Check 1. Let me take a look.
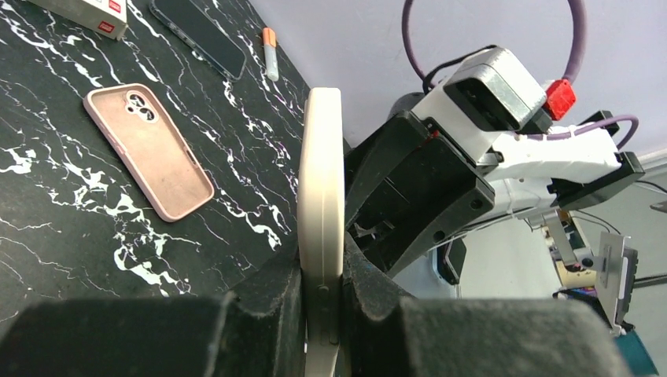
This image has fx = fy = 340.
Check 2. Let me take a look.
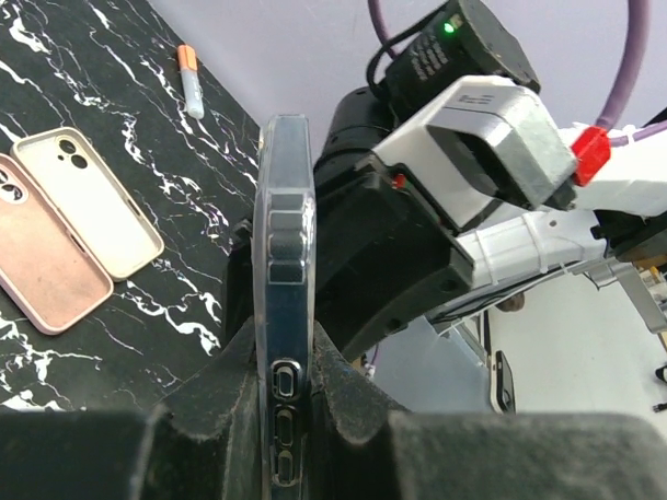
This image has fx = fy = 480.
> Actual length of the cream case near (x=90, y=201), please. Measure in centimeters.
around 15.3 centimetres
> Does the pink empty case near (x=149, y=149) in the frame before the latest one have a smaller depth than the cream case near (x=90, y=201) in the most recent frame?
yes
